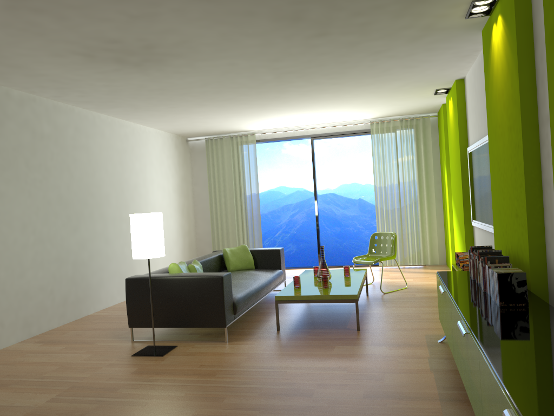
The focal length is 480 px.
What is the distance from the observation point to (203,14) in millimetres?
3436

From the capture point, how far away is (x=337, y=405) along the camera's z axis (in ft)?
9.63

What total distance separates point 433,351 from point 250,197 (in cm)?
568

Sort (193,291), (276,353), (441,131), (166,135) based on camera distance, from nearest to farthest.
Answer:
(276,353) < (193,291) < (441,131) < (166,135)

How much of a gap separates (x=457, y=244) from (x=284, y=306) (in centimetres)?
264

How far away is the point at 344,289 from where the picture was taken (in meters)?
4.84

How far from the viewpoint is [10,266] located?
16.0 feet

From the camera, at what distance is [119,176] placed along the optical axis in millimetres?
6933

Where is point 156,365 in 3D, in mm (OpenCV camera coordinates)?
(-980, 1284, 3906)

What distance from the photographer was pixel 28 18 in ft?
10.9

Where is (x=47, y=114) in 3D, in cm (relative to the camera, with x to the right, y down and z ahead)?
(-265, -109, 556)

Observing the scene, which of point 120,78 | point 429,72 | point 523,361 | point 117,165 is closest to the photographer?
point 523,361

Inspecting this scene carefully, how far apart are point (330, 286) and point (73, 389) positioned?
2.61 meters

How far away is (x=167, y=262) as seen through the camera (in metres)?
8.23

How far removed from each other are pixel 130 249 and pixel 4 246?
235 centimetres

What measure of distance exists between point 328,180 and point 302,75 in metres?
9.86

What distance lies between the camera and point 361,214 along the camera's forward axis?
583 inches

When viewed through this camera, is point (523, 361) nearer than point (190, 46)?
Yes

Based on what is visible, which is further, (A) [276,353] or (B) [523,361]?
(A) [276,353]

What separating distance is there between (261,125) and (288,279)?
2708mm

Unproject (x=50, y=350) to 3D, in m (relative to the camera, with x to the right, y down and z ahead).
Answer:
(-2.15, 1.35, 4.55)

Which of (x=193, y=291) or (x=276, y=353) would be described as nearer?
(x=276, y=353)

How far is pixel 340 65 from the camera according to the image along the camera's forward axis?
496cm
